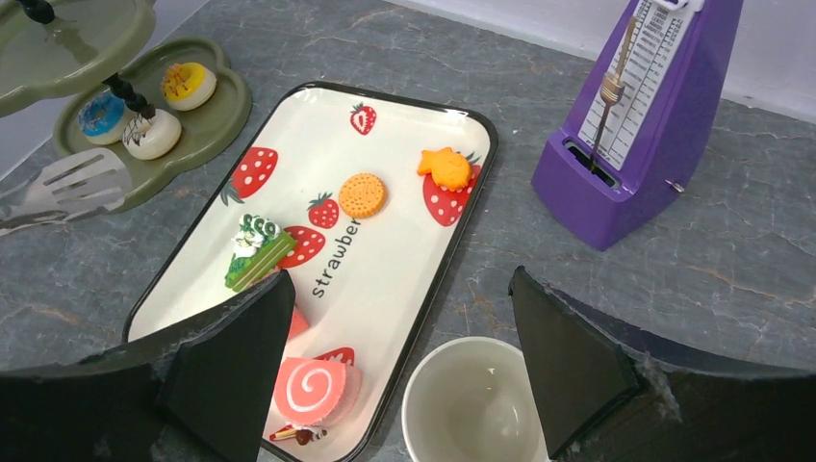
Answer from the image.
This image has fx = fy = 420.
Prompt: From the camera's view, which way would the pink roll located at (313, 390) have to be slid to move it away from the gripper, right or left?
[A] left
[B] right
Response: A

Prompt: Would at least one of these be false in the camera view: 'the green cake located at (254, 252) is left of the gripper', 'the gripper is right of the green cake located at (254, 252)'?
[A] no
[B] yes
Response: A

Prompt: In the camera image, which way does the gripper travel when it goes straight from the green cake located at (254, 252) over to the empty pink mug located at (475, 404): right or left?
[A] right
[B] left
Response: A

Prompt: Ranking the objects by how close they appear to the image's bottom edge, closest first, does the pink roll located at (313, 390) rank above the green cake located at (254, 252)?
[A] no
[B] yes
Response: B

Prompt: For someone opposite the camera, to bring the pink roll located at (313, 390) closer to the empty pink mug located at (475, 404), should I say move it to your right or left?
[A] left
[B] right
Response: A

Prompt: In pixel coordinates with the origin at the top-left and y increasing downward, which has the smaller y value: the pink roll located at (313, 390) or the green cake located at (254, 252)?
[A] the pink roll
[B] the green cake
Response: B

